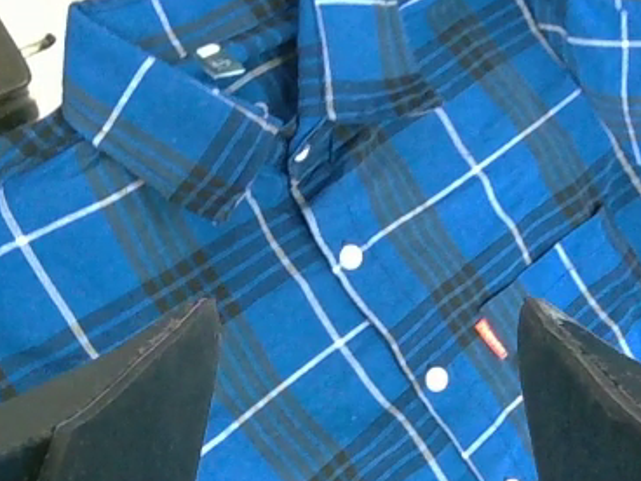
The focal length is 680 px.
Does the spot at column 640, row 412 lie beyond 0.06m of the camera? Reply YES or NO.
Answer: YES
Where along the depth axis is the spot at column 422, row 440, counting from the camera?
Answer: 0.366m
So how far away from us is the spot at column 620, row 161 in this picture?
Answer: 0.442m
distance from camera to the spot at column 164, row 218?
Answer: 0.339m
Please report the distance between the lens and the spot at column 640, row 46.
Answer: 0.454m
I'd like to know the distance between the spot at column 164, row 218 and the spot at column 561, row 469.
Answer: 0.259m
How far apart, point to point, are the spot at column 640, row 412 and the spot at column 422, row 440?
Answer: 0.296m
